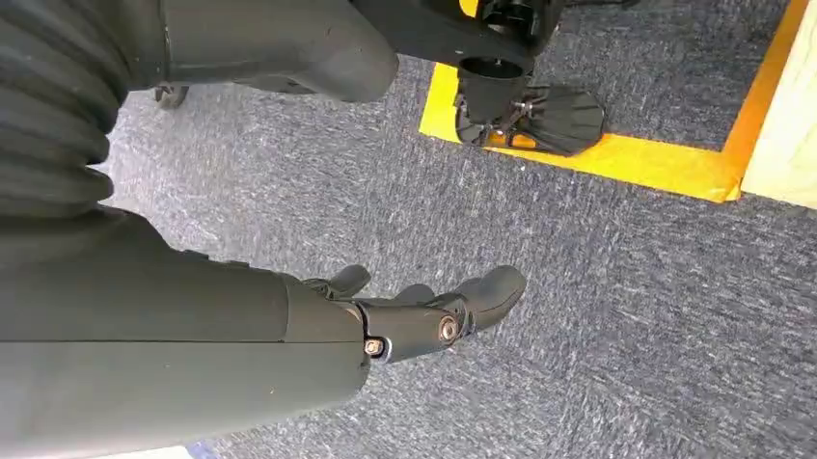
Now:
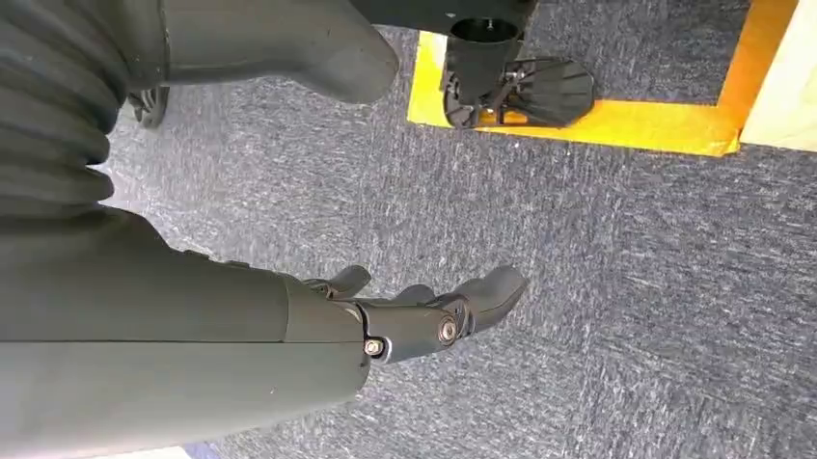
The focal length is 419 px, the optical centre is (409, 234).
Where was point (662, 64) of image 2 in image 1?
[672, 105]
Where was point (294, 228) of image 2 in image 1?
[299, 224]
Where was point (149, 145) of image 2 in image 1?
[167, 126]
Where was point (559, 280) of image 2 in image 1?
[551, 305]
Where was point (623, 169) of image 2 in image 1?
[624, 203]
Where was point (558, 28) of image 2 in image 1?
[574, 58]
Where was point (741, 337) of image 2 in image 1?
[723, 383]
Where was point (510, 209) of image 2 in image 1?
[510, 230]
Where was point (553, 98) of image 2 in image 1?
[562, 127]
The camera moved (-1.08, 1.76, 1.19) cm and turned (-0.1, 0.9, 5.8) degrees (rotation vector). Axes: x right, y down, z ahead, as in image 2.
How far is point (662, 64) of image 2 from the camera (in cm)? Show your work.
In image 1: (672, 105)
Lens distortion: small
Without the rotation = (672, 105) rotated by (0.1, -0.9, -5.8) degrees = (649, 80)
Disparity in y = 80 − 64 = 16 px
Pixels from centre = 80 − 234 = -154 px
Depth = (focal length × move down − pixels from centre × move ahead) / disparity = (419 × 1.76 − (-154) × 1.19) / 16 = (737.44 − (-183.26)) / 16 = 920.7 / 16 = 57.5 cm
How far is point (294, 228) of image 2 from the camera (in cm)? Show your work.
In image 1: (299, 224)
Lens distortion: small
Without the rotation = (299, 224) rotated by (0.1, -0.9, -5.8) degrees = (291, 235)
Disparity in y = 235 − 228 = 7 px, too small to triangulate
Depth by eye ≈ 106.0 cm
